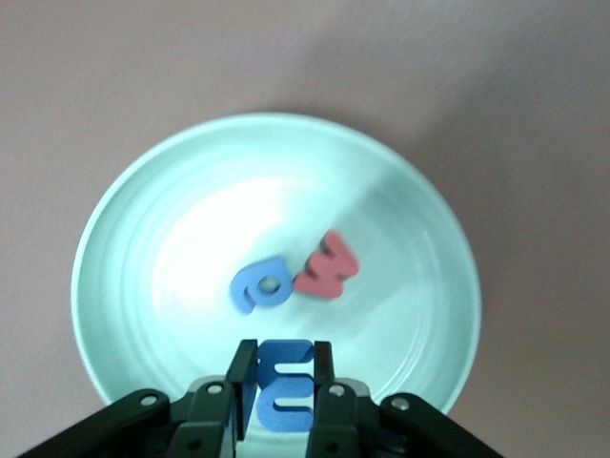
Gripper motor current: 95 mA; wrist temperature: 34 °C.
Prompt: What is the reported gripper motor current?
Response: The reported gripper motor current is 95 mA.

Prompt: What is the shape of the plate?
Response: The plate is round.

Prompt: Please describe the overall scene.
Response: A pale mint-green plate rests on a plain greyish-brown surface, with one blue and one red letter-like piece lying on it. In the foreground, a black gripper holds another blue piece between its two fingers. Bright light reflects from the plate, and a soft shadow falls across the right side of the scene.

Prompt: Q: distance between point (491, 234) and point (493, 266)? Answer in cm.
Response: ~1.8 cm

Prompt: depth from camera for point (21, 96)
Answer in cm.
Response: Around 18.6 cm.

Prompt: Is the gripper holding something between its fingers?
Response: Yes, the gripper is holding an object between its fingers.

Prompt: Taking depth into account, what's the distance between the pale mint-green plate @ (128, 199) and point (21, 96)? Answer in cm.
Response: Best guess: 8.0 cm.

